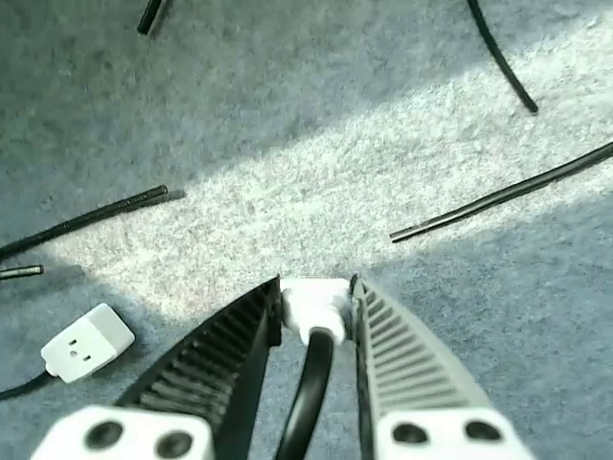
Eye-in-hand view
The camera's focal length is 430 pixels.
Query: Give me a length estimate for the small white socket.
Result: 5.0 centimeters
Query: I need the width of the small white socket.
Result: 2.9 centimeters
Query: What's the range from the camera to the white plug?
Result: 12.9 centimeters
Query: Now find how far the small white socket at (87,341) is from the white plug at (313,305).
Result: 16.9 centimeters
